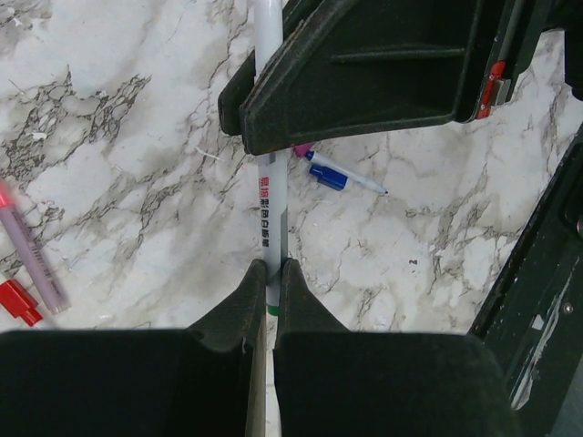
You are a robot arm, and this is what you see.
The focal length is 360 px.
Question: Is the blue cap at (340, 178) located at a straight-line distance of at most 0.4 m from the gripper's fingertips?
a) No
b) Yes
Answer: b

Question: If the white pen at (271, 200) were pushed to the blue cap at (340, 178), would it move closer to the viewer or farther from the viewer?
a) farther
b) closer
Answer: a

